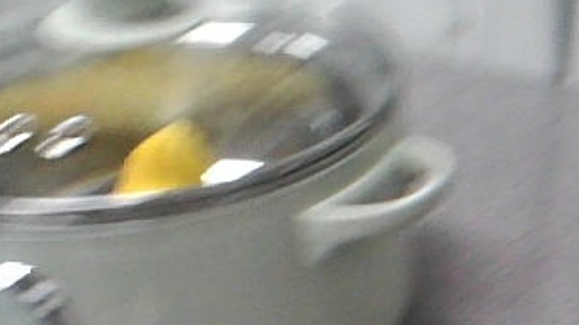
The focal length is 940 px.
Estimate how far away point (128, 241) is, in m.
0.339
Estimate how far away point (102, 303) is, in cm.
35.0
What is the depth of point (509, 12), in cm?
75.7
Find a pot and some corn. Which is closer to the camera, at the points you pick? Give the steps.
Pot: pixel (169, 322), depth ≈ 36.1 cm
Corn: pixel (169, 157), depth ≈ 45.0 cm
Compare the depths: 36.1 < 45.0
Closer to the camera: pot
